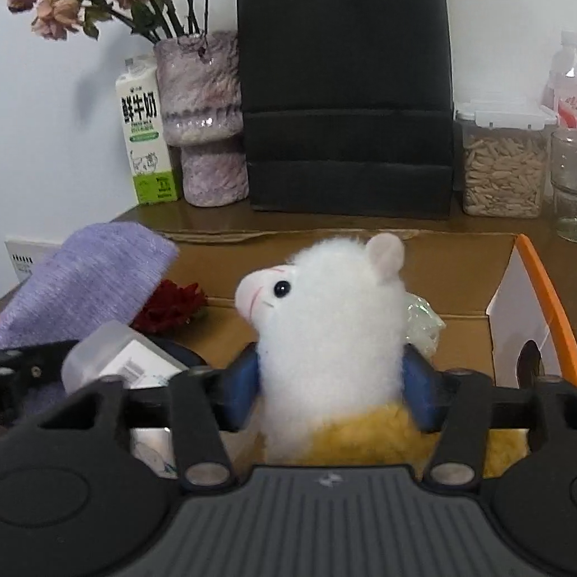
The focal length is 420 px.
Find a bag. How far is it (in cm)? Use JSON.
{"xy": [345, 69], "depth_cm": 43.7}
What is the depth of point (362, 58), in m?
0.425
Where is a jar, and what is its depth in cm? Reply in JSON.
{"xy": [503, 133], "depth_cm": 41.7}
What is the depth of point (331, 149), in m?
0.483
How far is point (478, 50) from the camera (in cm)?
47.6
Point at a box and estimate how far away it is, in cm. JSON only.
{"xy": [155, 168], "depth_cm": 59.3}
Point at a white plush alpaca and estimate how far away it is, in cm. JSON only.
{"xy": [326, 315], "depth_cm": 12.6}
